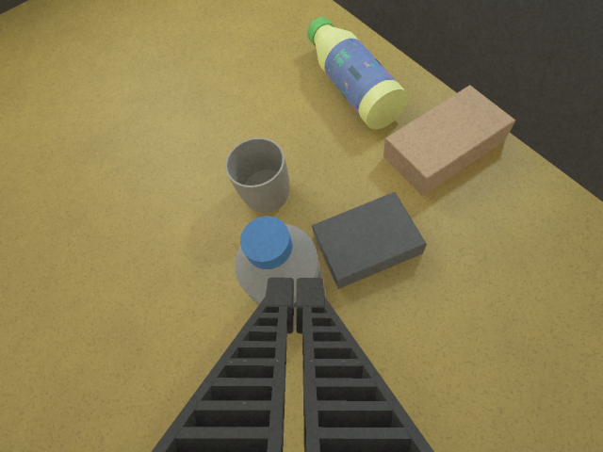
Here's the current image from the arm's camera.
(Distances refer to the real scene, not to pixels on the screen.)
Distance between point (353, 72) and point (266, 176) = 5.3 in
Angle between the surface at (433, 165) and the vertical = 90 degrees
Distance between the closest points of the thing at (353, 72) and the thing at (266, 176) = 3.7 in
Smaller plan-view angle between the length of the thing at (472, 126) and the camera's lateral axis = 33 degrees
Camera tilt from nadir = 28 degrees
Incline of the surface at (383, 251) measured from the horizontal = 0 degrees
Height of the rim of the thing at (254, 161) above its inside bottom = 1.8 in
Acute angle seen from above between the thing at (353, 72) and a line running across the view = 63 degrees
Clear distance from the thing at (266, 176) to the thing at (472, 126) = 3.8 in
